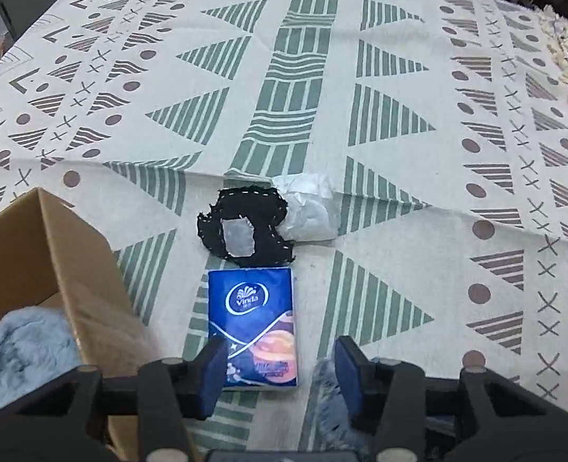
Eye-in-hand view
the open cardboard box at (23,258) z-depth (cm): 21.2
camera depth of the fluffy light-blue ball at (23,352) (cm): 16.6
